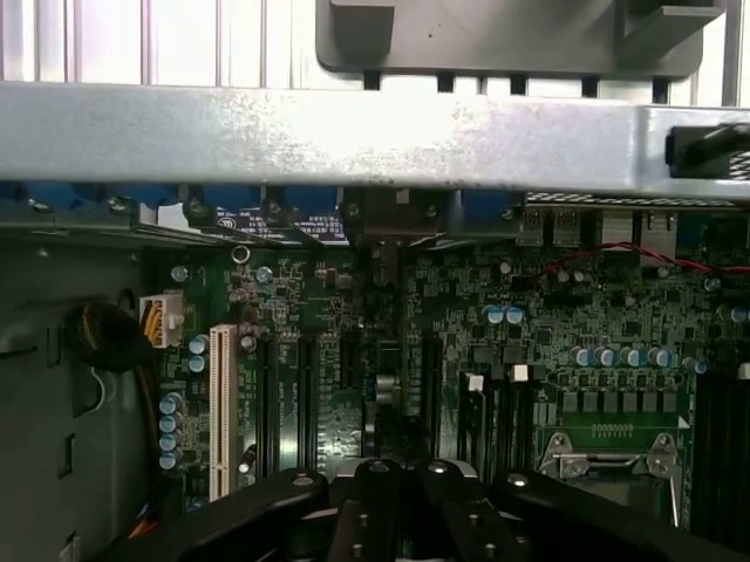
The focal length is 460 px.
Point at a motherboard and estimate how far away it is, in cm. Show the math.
Location: (551, 357)
Opposite edges: (163, 396), (711, 371)
Span in the image = sqrt((711 - 163)**2 + (396 - 371)**2) = 549 px
Physical span ~ 27.7 cm
Depth = focal length * physical span / span in the image = 460 * 27.7 / 549 = 23.2 cm
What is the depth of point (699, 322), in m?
0.236
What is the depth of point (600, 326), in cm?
23.5
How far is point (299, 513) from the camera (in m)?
0.095
